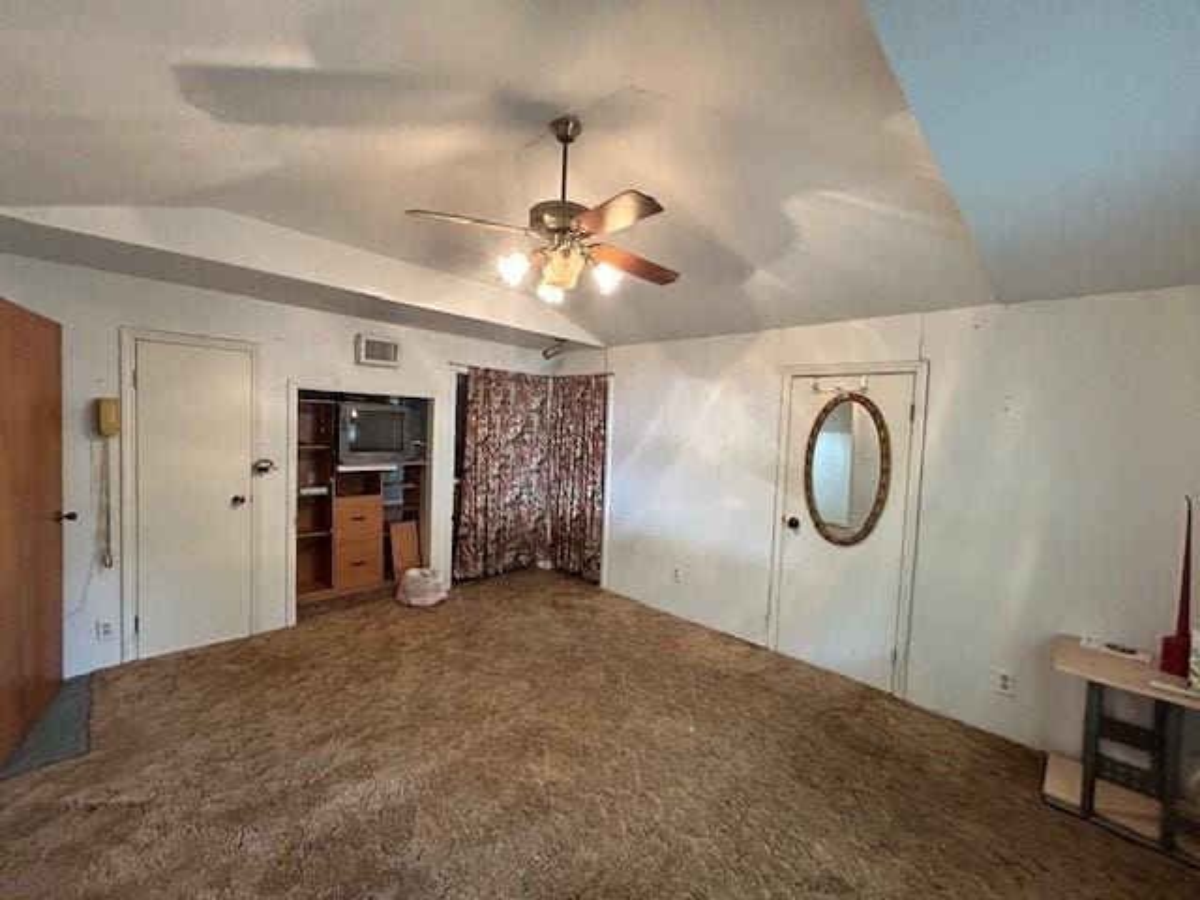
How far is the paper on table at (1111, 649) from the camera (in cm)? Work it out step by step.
Endpoints: (1079, 639), (1152, 659)
Physical size ≈ 34.1 cm
Apparent size = √((1152 − 1079)² + (659 − 639)²) = 76 px
Focal length ≈ 510 px
Depth = focal length × physical size ÷ apparent size = 510 × 34.1 ÷ 76 = 228.8 cm
